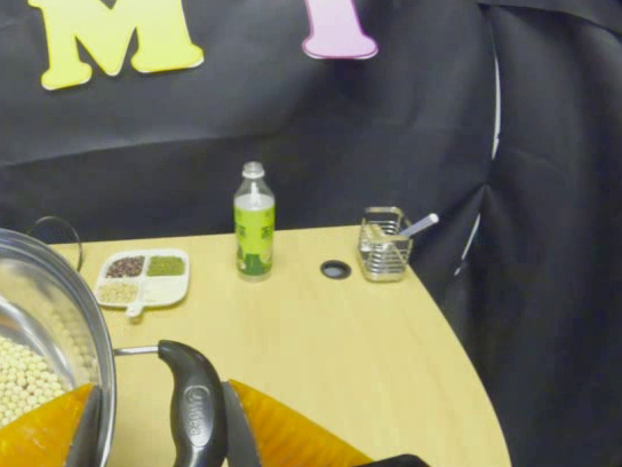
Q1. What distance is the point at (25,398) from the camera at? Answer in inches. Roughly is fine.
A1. around 5 in

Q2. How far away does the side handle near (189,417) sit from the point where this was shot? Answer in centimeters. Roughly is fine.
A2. around 10 cm

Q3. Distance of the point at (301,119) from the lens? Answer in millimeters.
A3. around 781 mm

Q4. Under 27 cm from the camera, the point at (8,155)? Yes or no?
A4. no

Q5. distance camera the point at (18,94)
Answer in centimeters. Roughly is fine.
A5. around 54 cm

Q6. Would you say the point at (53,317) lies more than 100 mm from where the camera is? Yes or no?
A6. yes

